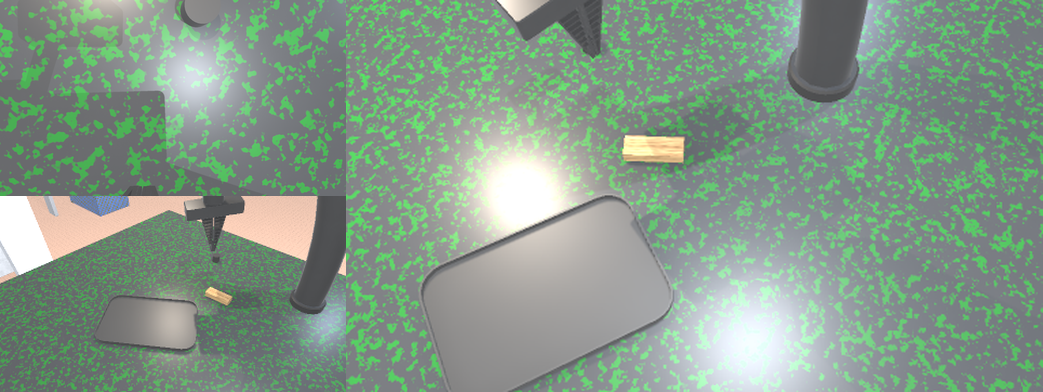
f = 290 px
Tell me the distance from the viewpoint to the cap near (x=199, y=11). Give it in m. 0.194
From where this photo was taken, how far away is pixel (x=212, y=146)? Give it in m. 0.234
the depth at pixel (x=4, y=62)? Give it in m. 0.210
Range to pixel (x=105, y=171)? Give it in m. 0.228
